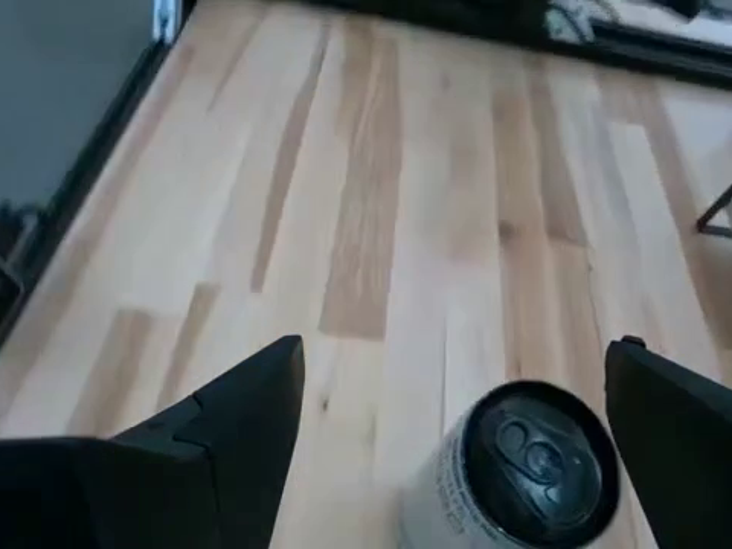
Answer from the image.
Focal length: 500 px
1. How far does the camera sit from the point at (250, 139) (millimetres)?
439 millimetres from the camera.
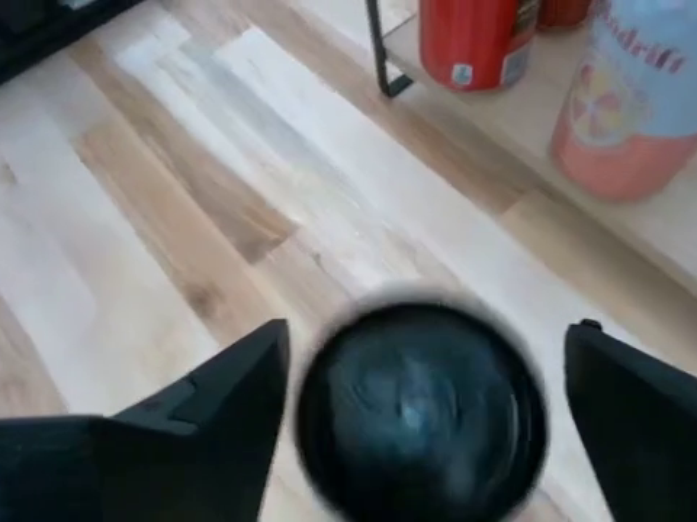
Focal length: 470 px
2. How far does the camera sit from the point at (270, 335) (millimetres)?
95 millimetres from the camera.
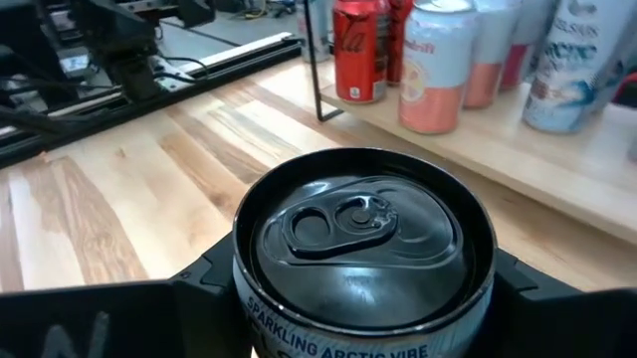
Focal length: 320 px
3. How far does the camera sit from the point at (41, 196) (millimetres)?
395 millimetres from the camera.
